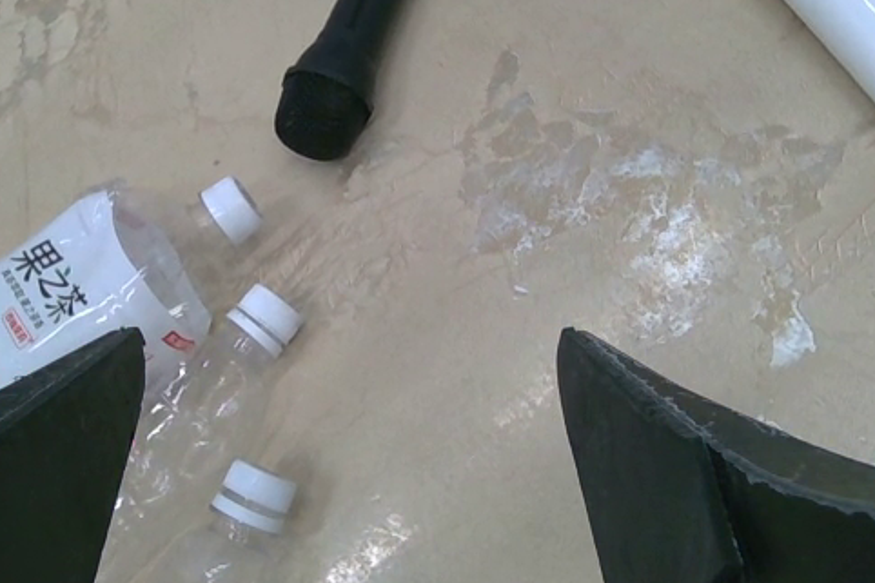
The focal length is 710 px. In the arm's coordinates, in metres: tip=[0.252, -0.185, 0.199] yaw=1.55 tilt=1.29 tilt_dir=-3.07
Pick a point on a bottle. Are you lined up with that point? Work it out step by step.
Bottle: at (104, 267)
Spot straight below the gripper: (482, 453)
Offset right in the picture ≈ -0.150 m
Offset up in the picture ≈ 0.073 m
Picture right, in the arm's axes = (cos(yaw), sin(yaw)) = (cos(1.55), sin(1.55)) = (0.021, 1.000)
Picture up, in the arm's axes = (-sin(yaw), cos(yaw)) = (-1.000, 0.021)
Move = offset right · picture right + offset up · picture up = -0.150 · (0.021, 1.000) + 0.073 · (-1.000, 0.021) = (-0.076, -0.148) m
New position = tip + move = (0.252, -0.185) + (-0.076, -0.148) = (0.176, -0.333) m
Length of the move = √((-0.076)² + (-0.148)²) = 0.166 m
Lined up (within 0.02 m)? 0.166 ≥ 0.02, so no
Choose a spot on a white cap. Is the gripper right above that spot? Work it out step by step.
White cap: at (227, 202)
Spot straight below the gripper: (482, 453)
Offset right in the picture ≈ -0.105 m
Offset up in the picture ≈ 0.110 m
Picture right, in the arm's axes = (cos(yaw), sin(yaw)) = (cos(1.55), sin(1.55)) = (0.021, 1.000)
Picture up, in the arm's axes = (-sin(yaw), cos(yaw)) = (-1.000, 0.021)
Move = offset right · picture right + offset up · picture up = -0.105 · (0.021, 1.000) + 0.110 · (-1.000, 0.021) = (-0.112, -0.103) m
New position = tip + move = (0.252, -0.185) + (-0.112, -0.103) = (0.140, -0.288) m
Length of the move = √((-0.112)² + (-0.103)²) = 0.152 m
Lined up (within 0.02 m)? 0.152 ≥ 0.02, so no
